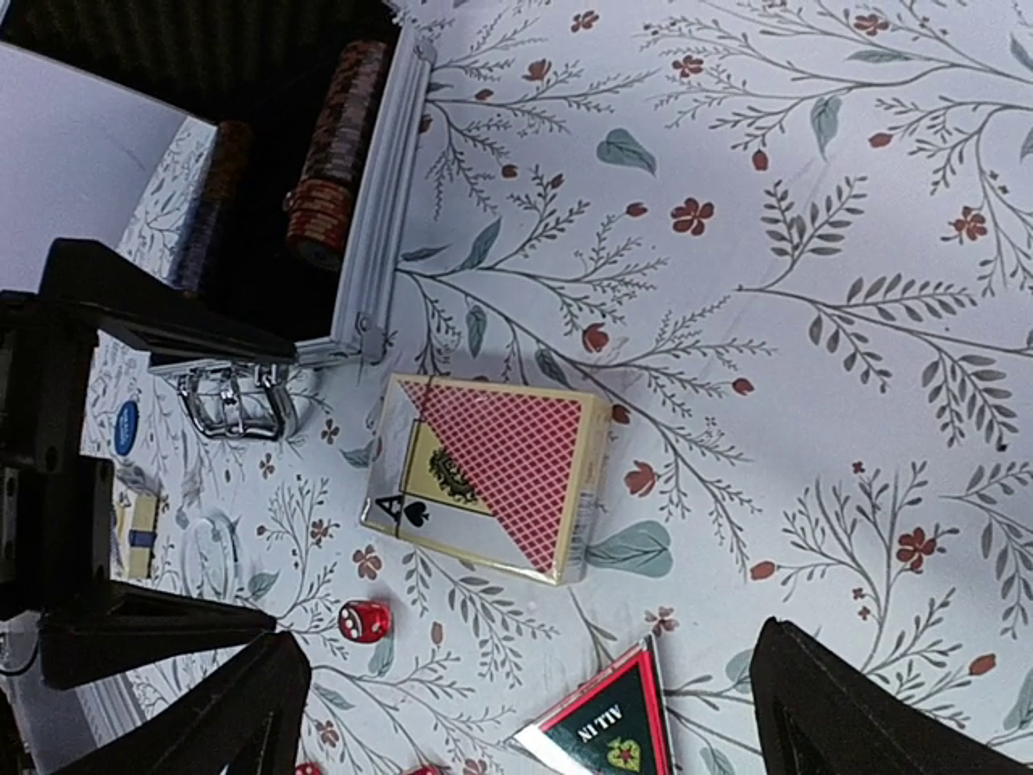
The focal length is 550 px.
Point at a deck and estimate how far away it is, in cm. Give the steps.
Position in the image: (493, 473)
Edge pixels: (468, 560), (502, 384)
Apparent span = √((502 - 468)² + (560 - 384)²) = 179 px
Real span ≈ 6.4 cm
Distance from the camera = focal length × real span / apparent span = 550 × 6.4 / 179 = 19.7 cm
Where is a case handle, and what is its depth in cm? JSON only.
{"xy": [242, 401], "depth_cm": 28.8}
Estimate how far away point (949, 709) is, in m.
0.115
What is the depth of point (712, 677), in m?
0.157
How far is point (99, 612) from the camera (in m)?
0.128
